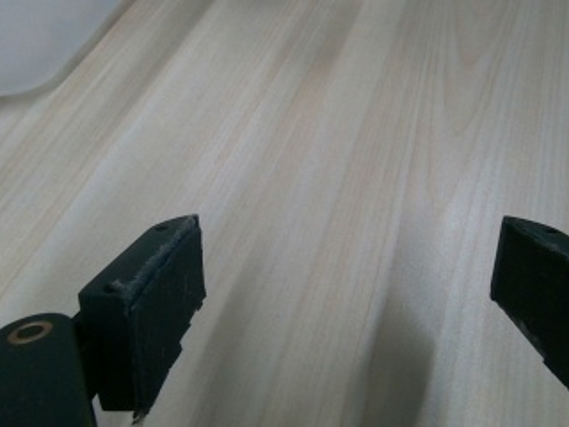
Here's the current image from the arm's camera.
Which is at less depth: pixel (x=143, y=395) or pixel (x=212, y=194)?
pixel (x=143, y=395)
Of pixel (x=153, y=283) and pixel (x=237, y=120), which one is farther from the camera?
pixel (x=237, y=120)
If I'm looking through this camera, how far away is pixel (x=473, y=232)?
13.9 centimeters
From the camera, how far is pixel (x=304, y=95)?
16.2 centimeters
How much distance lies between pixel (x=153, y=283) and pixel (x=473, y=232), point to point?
11.5 centimeters
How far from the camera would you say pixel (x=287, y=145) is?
15.0 centimeters
